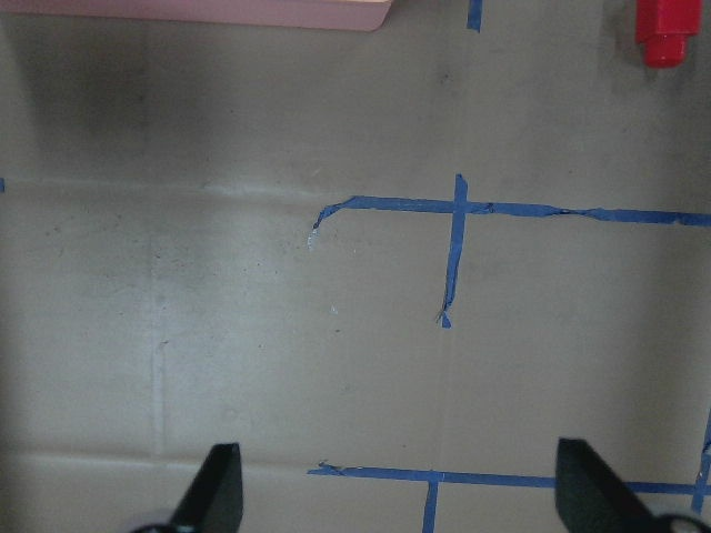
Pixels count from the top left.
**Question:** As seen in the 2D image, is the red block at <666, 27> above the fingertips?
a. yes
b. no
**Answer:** a

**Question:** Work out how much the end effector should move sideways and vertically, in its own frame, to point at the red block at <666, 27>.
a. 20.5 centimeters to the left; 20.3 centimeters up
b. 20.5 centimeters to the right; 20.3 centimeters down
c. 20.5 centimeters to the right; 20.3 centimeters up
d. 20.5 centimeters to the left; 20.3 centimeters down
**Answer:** c

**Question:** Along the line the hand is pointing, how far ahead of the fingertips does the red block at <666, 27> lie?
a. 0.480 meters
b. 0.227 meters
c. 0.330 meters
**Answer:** b

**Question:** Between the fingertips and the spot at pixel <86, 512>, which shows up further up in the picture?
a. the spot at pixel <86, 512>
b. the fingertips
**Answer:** b

